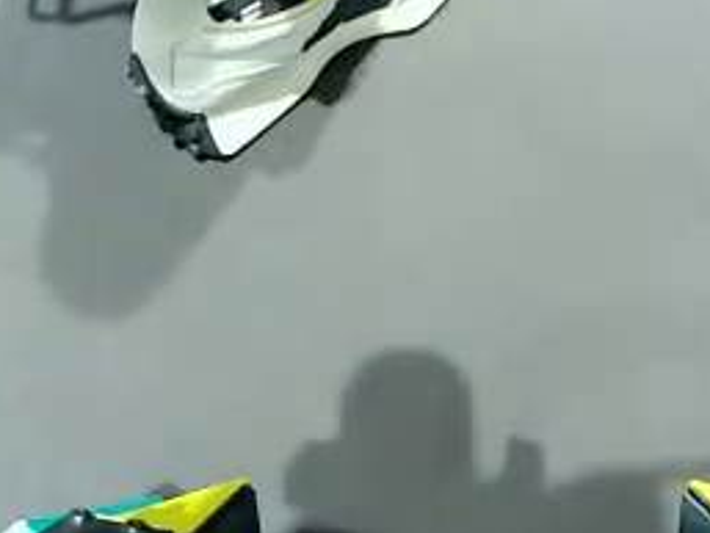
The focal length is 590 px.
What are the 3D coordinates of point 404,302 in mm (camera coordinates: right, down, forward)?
(28, 20, 330)

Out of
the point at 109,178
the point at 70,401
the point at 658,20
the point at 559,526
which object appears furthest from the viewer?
the point at 658,20

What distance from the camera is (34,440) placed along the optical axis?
31.0 centimetres

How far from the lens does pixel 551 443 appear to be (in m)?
0.303

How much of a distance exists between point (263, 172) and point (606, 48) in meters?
0.260

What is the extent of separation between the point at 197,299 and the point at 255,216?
0.059 meters

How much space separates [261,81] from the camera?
0.338m

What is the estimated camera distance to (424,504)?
0.297m

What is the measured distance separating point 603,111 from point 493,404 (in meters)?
0.213

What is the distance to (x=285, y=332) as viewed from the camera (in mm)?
327

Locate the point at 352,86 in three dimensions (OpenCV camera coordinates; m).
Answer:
(-0.005, -0.117, 0.373)

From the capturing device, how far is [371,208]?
1.139ft

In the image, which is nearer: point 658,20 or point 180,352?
point 180,352

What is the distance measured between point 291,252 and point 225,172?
69 mm

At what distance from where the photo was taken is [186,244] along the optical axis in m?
0.344

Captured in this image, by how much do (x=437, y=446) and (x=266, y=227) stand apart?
0.520 ft

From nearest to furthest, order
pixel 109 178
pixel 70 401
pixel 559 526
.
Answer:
pixel 559 526 < pixel 70 401 < pixel 109 178

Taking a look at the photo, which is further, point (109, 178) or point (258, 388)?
point (109, 178)

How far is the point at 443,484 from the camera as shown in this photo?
29.9 cm

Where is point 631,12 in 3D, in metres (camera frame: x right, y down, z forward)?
(0.207, -0.205, 0.393)

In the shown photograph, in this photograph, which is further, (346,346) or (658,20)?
(658,20)

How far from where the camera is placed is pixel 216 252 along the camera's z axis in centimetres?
34.2

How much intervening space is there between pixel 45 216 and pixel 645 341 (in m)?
0.392
